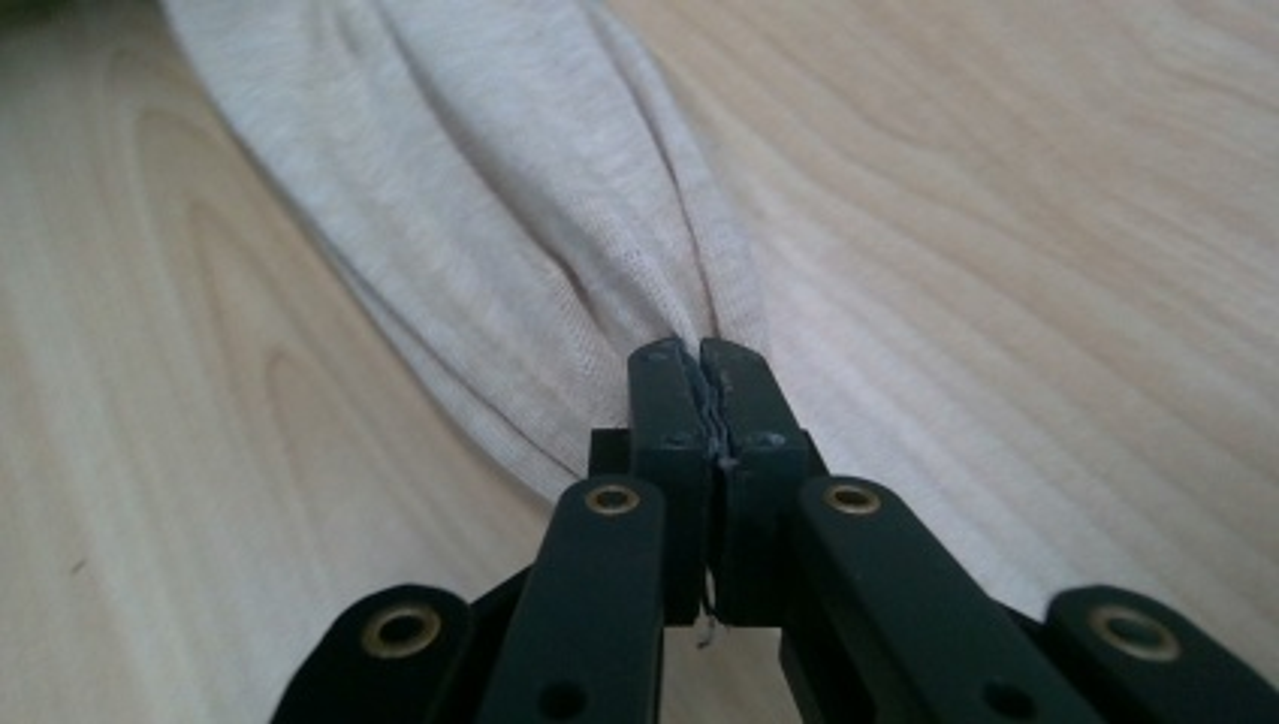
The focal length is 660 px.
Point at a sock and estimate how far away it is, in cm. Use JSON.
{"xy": [499, 197], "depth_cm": 12.2}
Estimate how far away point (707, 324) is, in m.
0.103
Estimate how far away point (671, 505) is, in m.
0.075
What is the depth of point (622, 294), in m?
0.103
